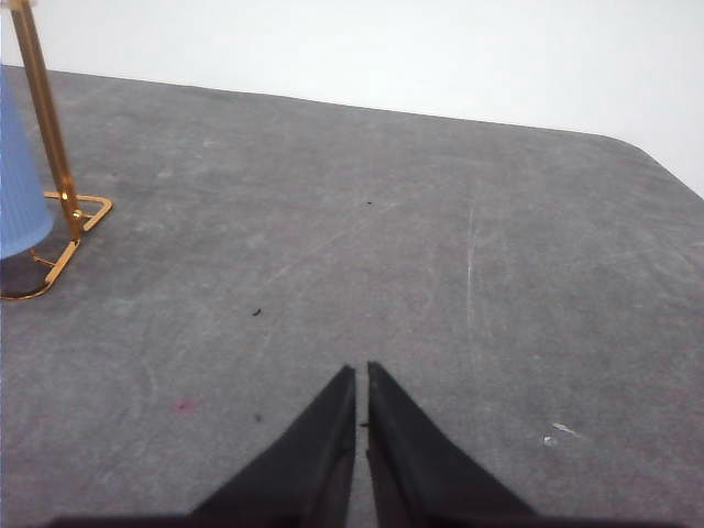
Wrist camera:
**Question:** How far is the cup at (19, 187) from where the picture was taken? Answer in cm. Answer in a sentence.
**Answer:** The camera is separated from the cup at (19, 187) by 26.0cm.

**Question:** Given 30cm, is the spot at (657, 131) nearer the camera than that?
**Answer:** No.

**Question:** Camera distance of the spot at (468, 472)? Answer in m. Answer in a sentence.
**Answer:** The spot at (468, 472) is at a depth of 0.076m.

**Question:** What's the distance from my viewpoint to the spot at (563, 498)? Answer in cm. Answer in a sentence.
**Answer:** The estimated depth of the spot at (563, 498) from the camera is 22.9cm.

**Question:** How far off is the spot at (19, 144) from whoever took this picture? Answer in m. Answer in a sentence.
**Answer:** From where the picture was taken, the spot at (19, 144) is about 0.259m away.

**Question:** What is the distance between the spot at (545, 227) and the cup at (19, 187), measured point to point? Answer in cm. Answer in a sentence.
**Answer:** Measured point to point, the spot at (545, 227) and the cup at (19, 187) are 39.6cm apart.

